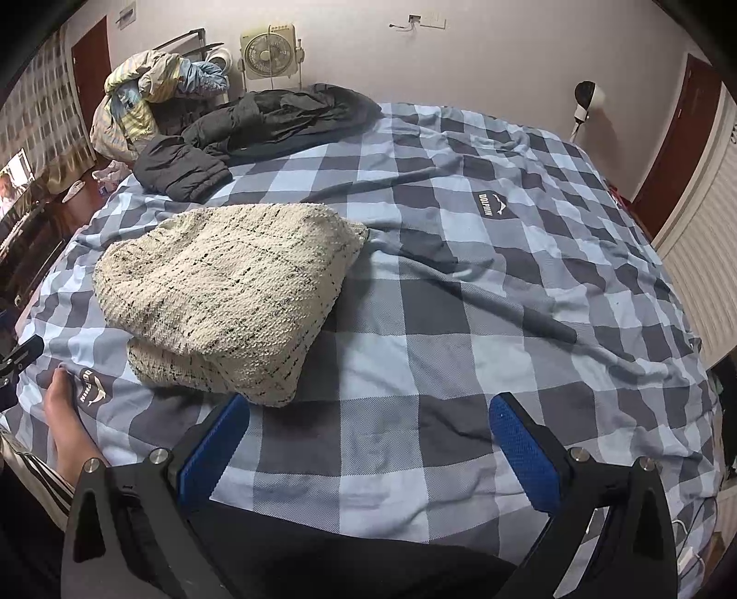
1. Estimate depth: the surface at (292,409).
27.1 centimetres
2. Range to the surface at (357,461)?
24.5 centimetres
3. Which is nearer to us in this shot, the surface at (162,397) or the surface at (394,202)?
the surface at (162,397)
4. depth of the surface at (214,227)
28.0 centimetres
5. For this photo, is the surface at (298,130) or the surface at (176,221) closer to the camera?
the surface at (176,221)
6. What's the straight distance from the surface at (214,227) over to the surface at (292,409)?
21.8 centimetres
